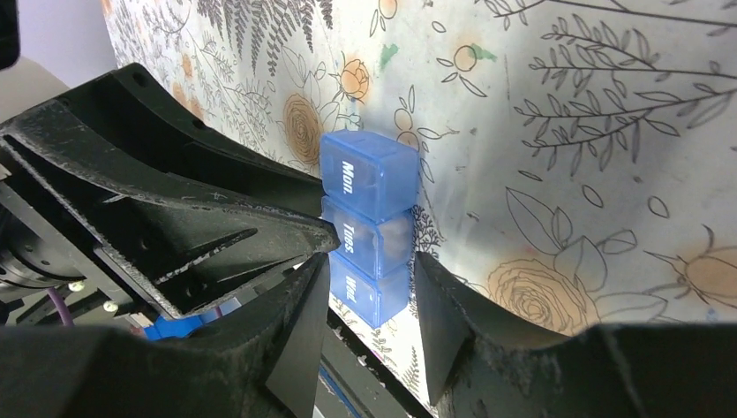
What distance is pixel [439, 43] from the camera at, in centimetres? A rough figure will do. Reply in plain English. It's roughly 13 centimeters from the lens.
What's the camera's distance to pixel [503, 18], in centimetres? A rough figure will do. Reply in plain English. I'd say 11 centimeters.
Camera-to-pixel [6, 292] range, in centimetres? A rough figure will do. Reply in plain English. Looks like 19 centimeters.
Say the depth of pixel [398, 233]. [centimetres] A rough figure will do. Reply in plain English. It's roughly 16 centimeters from the lens.
